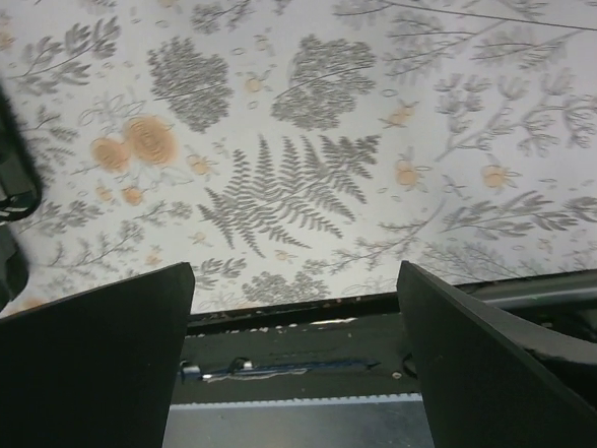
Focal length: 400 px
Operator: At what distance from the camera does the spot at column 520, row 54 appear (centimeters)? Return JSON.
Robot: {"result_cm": 22.5}
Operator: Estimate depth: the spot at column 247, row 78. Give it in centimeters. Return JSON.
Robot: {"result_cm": 26.3}
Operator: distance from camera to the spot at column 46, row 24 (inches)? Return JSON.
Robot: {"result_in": 10.6}
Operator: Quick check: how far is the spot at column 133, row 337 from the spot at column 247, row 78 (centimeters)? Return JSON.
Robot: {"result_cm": 20.9}
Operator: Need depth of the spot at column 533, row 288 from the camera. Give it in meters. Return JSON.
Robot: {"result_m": 0.309}
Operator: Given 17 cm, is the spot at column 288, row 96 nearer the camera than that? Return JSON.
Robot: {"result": false}
